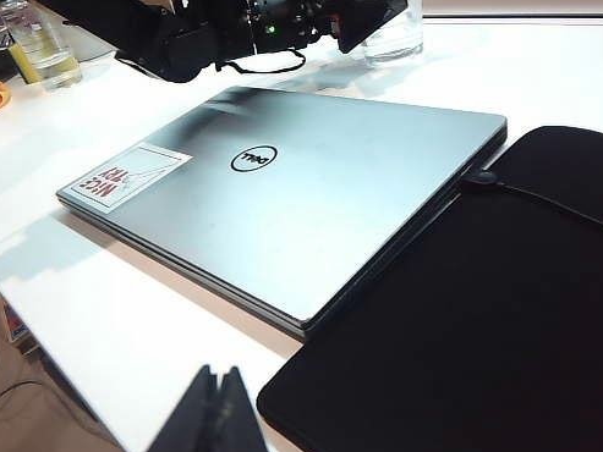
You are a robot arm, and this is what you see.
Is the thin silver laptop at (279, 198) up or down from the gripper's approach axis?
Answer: Down
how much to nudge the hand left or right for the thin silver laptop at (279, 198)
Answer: Right 8 mm
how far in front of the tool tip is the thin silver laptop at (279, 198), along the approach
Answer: Approx. 264 mm
